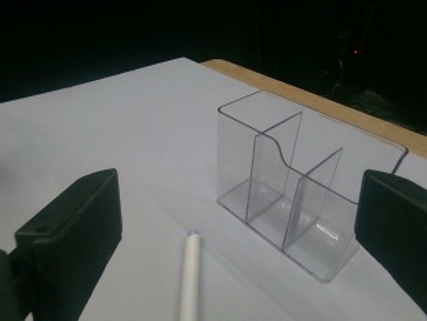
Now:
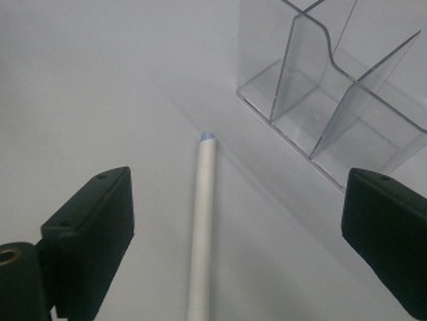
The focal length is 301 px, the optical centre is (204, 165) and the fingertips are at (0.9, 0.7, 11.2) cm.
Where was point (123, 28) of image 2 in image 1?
[123, 155]
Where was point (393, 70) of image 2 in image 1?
[333, 177]
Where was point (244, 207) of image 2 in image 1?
[227, 294]
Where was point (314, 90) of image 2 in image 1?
[280, 198]
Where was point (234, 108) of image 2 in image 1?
[215, 213]
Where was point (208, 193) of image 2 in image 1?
[194, 279]
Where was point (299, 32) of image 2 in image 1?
[260, 146]
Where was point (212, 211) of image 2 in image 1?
[198, 295]
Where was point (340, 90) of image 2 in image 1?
[295, 183]
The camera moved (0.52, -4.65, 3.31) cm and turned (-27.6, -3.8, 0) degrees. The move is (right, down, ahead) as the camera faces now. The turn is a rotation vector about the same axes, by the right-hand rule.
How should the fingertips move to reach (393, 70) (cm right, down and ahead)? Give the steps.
Same point in image 1: (333, 177)
Lens distortion: small
Without the rotation = (333, 177) rotated by (27.6, 3.8, 0) degrees = (373, 20)
Disparity in y = 20 − 70 = -50 px
Pixels from centre = 20 − 165 = -145 px
Depth = (focal length × move down − pixels from centre × move ahead) ÷ disparity = (301 × (-4.65) − (-145) × 3.31) ÷ (-50) = (-1399.65 − (-479.95)) ÷ (-50) = -919.7 ÷ (-50) = 18.4 cm
Right of the camera = (x − centre x) × depth ÷ focal length = (393 − 204) × 18.4 ÷ 301 = 11.6 cm
Down from the camera = (y − centre y) × depth ÷ focal length = (70 − 165) × 18.4 ÷ 301 = -5.8 cm
Offset = (right, down, depth) − fingertips = (11.6, -5.8, 18.4) − (0.9, 0.7, 11.2) = (10.7, -6.5, 7.2) cm
Would the fingertips close on that exact spot? no
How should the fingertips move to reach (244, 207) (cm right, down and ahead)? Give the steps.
Same point in image 1: (227, 294)
Lens distortion: small
Without the rotation = (227, 294) rotated by (27.6, 3.8, 0) degrees = (245, 142)
Disparity in y = 142 − 207 = -65 px
Pixels from centre = 142 − 165 = -23 px
Depth = (focal length × move down − pixels from centre × move ahead) ÷ disparity = (301 × (-4.65) − (-23) × 3.31) ÷ (-65) = (-1399.65 − (-76.13)) ÷ (-65) = -1323.52 ÷ (-65) = 20.4 cm
Right of the camera = (x − centre x) × depth ÷ focal length = (244 − 204) × 20.4 ÷ 301 = 2.7 cm
Down from the camera = (y − centre y) × depth ÷ focal length = (207 − 165) × 20.4 ÷ 301 = 2.8 cm
Offset = (right, down, depth) − fingertips = (2.7, 2.8, 20.4) − (0.9, 0.7, 11.2) = (1.8, 2.1, 9.2) cm
Would the fingertips close on that exact spot? no
